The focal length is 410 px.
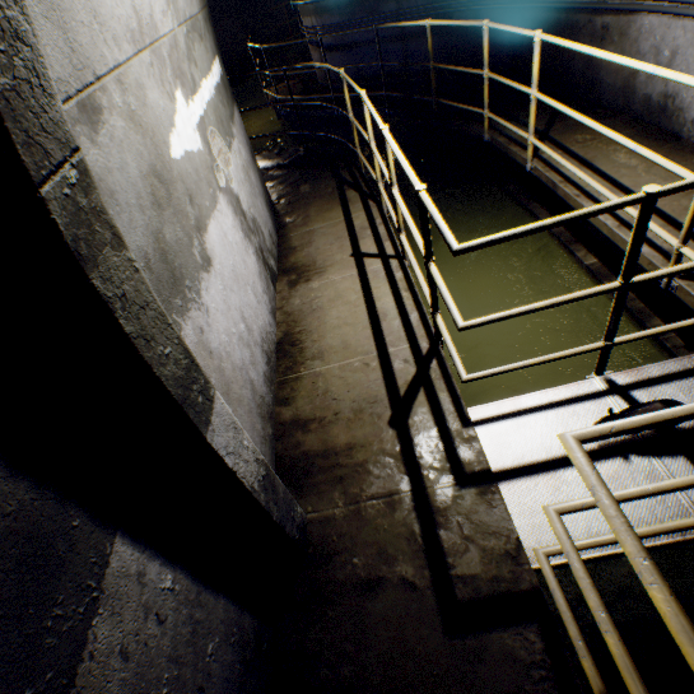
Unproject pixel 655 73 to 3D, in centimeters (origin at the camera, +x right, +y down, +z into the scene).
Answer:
(206, -182, 287)

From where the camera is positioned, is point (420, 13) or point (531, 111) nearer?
point (531, 111)

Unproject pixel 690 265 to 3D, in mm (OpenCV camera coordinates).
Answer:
(1820, -426, 2226)

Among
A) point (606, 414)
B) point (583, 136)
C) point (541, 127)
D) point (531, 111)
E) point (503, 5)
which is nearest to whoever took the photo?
point (606, 414)

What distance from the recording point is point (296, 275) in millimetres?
4557

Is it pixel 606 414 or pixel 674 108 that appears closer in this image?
pixel 606 414

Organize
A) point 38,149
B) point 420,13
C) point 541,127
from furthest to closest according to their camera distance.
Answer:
1. point 420,13
2. point 541,127
3. point 38,149

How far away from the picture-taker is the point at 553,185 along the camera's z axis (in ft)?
15.2

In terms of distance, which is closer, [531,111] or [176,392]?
[176,392]

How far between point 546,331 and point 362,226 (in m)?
2.40

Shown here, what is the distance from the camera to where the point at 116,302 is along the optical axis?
110 centimetres

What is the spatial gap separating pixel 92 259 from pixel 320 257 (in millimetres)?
3770

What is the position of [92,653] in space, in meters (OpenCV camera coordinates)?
(-0.66, 0.80, 1.00)

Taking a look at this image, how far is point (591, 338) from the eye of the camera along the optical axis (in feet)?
13.8

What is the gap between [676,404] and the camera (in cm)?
226

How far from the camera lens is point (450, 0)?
7268mm

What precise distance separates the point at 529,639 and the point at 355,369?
6.67 feet

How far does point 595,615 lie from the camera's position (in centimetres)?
127

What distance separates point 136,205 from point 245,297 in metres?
1.42

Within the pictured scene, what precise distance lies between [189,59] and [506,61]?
588 cm

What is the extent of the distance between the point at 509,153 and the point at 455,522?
4.97m

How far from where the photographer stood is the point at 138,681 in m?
1.12

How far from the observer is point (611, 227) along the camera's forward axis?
378 centimetres
